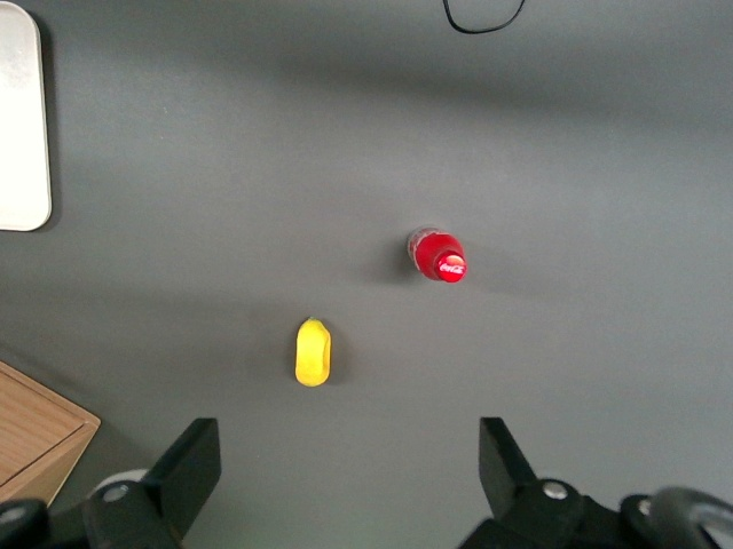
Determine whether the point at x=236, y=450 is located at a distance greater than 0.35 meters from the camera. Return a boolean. True
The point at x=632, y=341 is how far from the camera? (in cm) 64.5 centimeters.
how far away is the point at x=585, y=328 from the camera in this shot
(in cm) 63.4 centimeters.
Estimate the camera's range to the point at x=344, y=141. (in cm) 56.6 centimeters.
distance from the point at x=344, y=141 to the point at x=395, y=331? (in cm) 25.8 centimeters.
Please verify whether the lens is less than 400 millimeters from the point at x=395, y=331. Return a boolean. False
